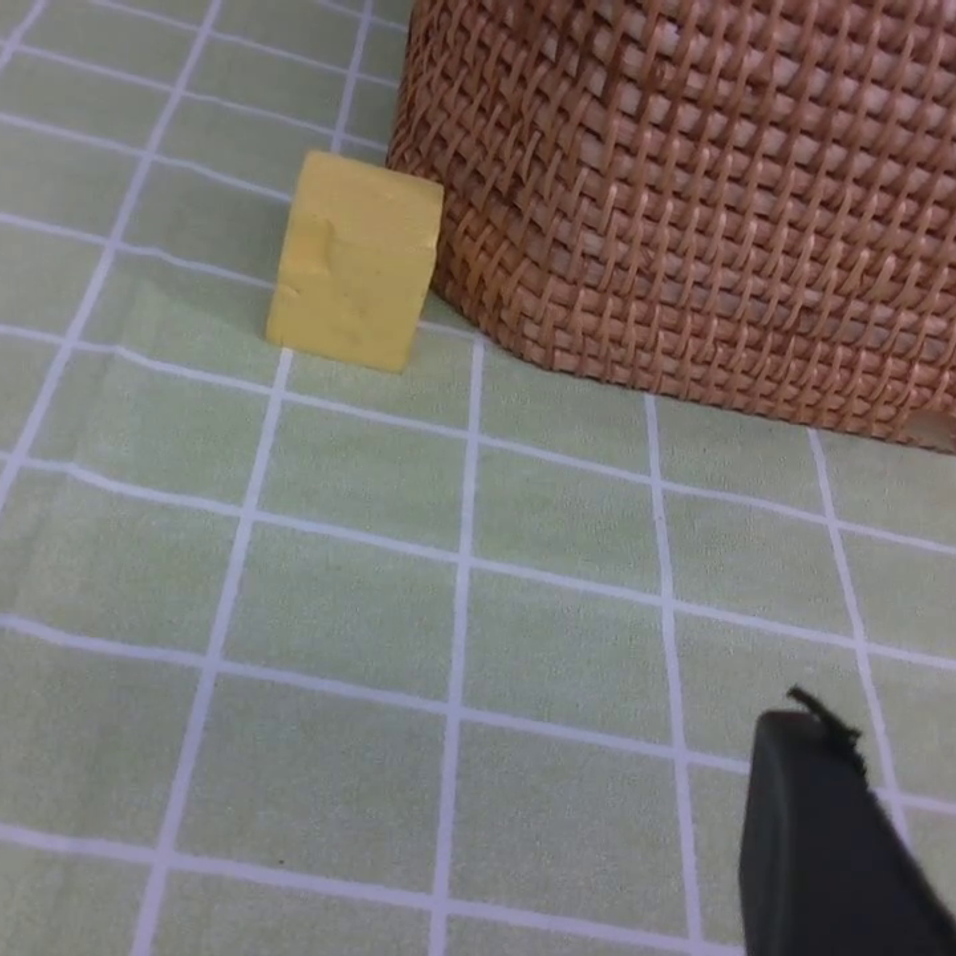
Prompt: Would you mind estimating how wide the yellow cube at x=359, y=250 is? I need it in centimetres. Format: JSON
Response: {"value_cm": 3.3}

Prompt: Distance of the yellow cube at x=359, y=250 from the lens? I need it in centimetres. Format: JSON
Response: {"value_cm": 26.6}

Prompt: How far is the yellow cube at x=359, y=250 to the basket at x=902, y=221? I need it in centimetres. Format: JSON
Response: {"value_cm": 12.3}

